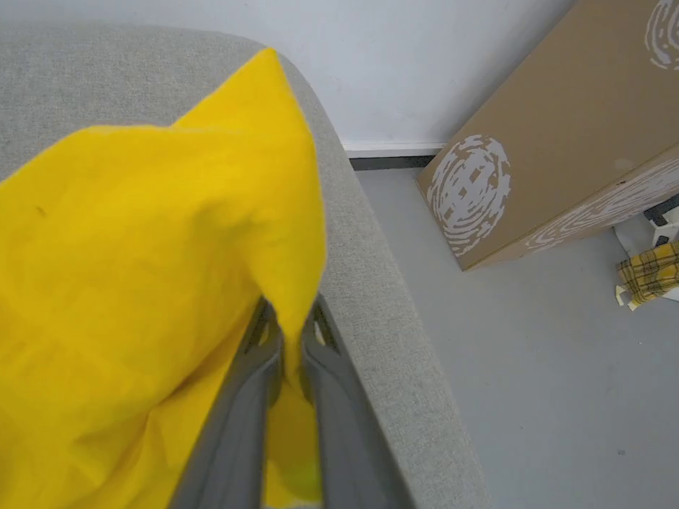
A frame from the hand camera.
Looking through the camera, the point at (196, 74) is about 27.0cm away.
The camera is separated from the point at (570, 62) by 54.6cm.
The segment joining the point at (570, 62) and the point at (575, 23) has a length of 5.3cm.
